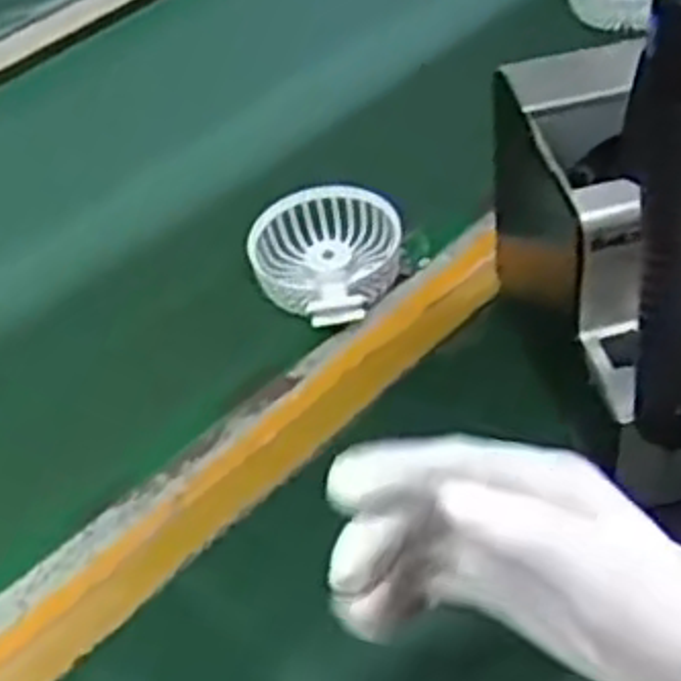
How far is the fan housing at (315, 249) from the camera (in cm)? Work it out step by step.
Edge pixels: (246, 255), (405, 255)
Actual span ≈ 9.4 cm
Span in the image = 405 − 246 = 159 px
Focal length ≈ 1160 px
Distance = focal length × actual span / span in the image = 1160 × 9.4 / 159 = 68.6 cm
